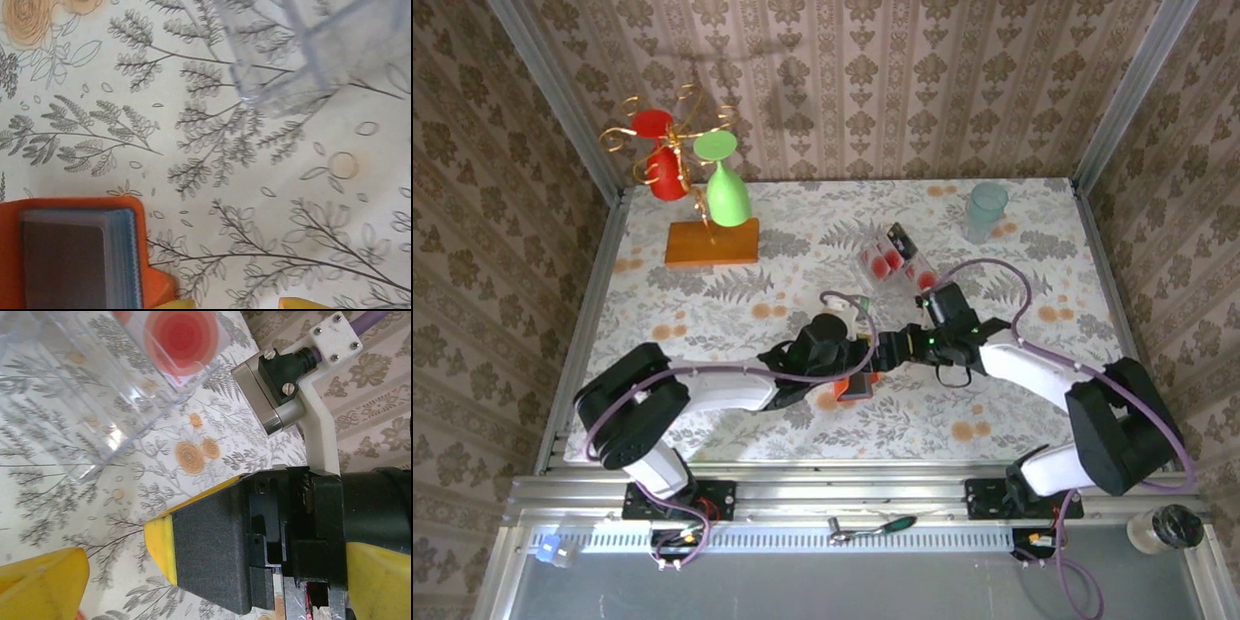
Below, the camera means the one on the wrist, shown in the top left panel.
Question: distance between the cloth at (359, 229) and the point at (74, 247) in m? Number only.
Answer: 0.114

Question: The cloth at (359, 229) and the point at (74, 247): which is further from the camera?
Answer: point at (74, 247)

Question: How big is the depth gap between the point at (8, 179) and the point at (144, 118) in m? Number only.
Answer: 0.051

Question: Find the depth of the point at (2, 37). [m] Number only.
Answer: 0.213

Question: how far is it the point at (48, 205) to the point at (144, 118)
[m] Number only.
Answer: 0.068

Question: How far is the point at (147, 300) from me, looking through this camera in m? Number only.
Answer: 0.159

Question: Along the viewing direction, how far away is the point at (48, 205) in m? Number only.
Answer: 0.189

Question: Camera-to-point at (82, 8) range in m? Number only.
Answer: 0.181

